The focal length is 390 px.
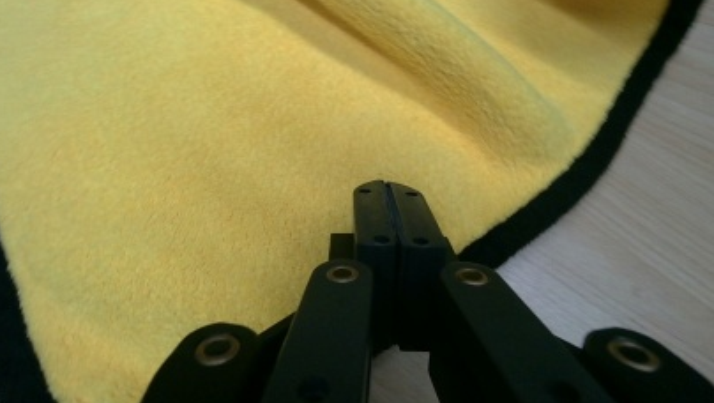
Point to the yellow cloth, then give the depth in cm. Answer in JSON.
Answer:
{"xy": [198, 149], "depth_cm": 10.6}

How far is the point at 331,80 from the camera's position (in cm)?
12.3

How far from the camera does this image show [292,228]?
9.8cm

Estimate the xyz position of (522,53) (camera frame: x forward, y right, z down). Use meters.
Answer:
(0.148, 0.064, -0.057)

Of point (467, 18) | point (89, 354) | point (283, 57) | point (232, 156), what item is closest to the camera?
point (89, 354)

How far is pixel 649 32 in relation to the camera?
0.156 m

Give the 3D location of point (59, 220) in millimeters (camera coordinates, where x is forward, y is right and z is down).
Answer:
(94, -74, 5)

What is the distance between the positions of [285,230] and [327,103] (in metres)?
0.044

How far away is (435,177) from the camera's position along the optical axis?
0.106m

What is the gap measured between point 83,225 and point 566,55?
17.1 centimetres

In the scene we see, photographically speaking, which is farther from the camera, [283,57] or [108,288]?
[283,57]

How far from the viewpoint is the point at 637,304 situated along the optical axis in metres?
0.111

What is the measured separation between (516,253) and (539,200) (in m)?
0.016

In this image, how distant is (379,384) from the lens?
10.0 centimetres

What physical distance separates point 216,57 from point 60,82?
4.5 centimetres

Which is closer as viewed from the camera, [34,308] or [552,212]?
[34,308]

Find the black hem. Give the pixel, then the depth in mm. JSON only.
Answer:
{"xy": [587, 167], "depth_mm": 129}

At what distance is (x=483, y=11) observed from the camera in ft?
0.513

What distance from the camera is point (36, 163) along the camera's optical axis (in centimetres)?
9.9
